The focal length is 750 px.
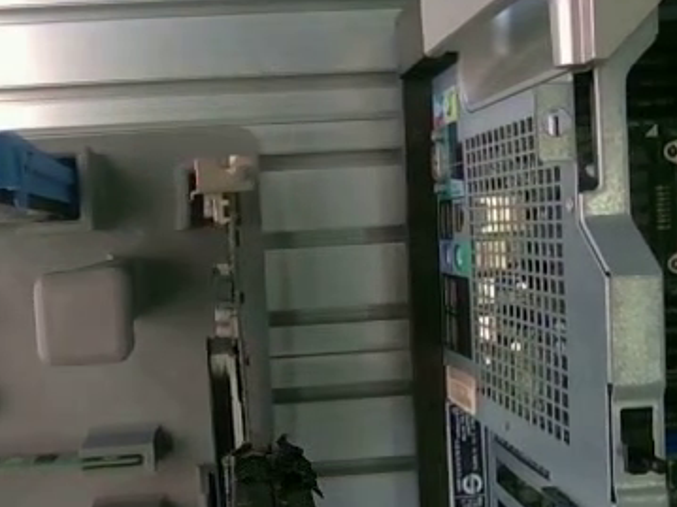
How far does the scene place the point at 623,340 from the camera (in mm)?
226

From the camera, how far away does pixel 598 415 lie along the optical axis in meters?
0.233

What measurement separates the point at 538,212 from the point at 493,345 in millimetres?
72

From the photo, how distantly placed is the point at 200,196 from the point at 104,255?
6.4cm

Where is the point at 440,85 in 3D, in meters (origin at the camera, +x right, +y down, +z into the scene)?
(0.047, -0.079, 0.359)

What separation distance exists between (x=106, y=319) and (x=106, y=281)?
12mm

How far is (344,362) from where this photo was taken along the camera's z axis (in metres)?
0.386

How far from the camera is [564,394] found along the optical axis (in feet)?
0.839

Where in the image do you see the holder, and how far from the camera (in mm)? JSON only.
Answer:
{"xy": [125, 445], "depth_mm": 340}

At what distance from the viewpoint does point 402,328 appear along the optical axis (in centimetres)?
39.0

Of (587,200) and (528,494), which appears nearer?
(587,200)

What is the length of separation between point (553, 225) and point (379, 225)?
0.455ft

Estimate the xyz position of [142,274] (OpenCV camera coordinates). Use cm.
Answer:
(-9.8, 1.0, 36.1)

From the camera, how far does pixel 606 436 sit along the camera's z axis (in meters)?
0.231

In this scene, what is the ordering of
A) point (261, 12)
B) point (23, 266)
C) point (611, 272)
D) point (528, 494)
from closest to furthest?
point (611, 272) → point (528, 494) → point (23, 266) → point (261, 12)

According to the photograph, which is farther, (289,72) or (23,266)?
(289,72)

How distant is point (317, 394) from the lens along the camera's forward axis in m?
0.384

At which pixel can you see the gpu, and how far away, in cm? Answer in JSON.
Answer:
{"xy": [225, 357], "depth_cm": 29.7}

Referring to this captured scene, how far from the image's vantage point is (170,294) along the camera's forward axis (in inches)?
14.34
